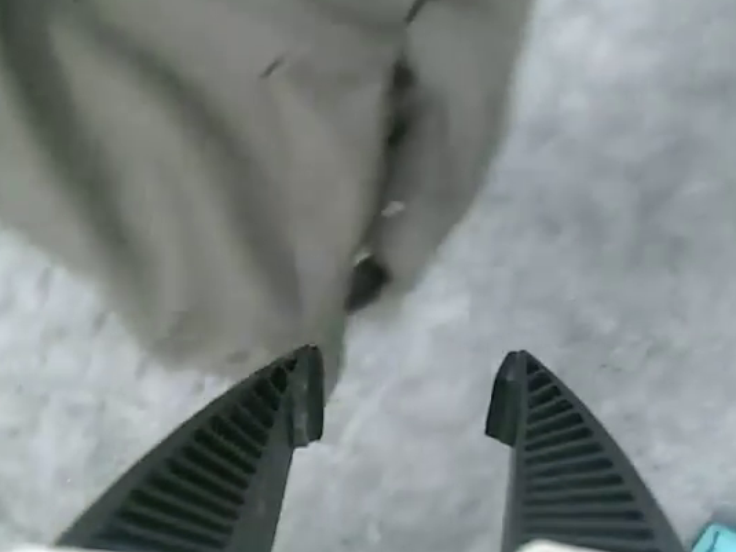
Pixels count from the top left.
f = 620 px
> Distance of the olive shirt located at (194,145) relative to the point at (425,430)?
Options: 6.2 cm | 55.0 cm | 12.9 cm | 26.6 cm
12.9 cm
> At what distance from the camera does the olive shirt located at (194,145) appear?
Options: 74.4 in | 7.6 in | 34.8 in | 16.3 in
7.6 in
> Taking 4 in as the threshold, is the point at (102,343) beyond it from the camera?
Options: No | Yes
Yes
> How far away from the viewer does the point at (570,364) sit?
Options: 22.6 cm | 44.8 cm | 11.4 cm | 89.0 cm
22.6 cm
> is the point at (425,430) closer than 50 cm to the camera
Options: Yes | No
Yes
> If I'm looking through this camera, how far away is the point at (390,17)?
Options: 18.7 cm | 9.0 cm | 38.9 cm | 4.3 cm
18.7 cm
